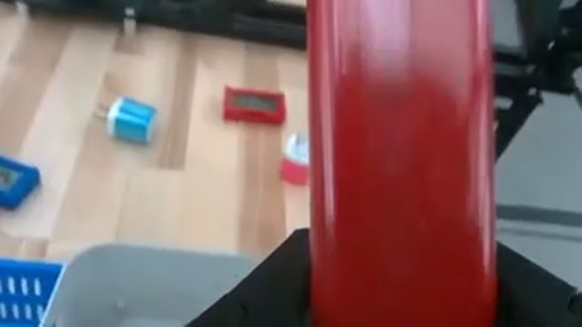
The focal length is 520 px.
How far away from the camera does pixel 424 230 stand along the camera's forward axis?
0.250 feet

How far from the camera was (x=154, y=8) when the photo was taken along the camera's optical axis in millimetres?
601

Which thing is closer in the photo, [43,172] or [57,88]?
[43,172]

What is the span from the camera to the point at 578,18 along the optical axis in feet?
2.041

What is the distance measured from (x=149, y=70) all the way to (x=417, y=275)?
0.519 meters

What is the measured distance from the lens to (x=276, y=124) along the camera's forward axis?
1.762ft

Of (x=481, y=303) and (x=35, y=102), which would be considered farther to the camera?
(x=35, y=102)

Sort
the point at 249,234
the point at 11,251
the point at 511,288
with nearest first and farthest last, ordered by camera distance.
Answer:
the point at 511,288 → the point at 11,251 → the point at 249,234

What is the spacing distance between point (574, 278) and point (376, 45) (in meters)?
1.844

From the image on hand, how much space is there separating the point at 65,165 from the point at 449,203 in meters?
0.428

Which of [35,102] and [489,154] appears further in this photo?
[35,102]

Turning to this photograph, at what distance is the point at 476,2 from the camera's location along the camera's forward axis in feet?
0.248

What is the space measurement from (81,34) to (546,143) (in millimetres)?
2035

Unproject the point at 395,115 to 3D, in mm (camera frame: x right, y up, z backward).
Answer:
(16, 7, -77)

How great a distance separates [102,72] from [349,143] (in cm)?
51.1

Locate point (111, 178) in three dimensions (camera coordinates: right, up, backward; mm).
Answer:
(-149, -13, -449)

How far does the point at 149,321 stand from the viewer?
1.103 ft

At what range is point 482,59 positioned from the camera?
0.076 m

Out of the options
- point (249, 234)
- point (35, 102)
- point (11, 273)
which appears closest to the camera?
point (11, 273)

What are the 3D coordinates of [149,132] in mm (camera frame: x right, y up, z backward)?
(-127, 28, -482)

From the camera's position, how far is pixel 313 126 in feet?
0.265

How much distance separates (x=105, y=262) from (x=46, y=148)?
0.191m

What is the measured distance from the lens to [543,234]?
1.737 metres
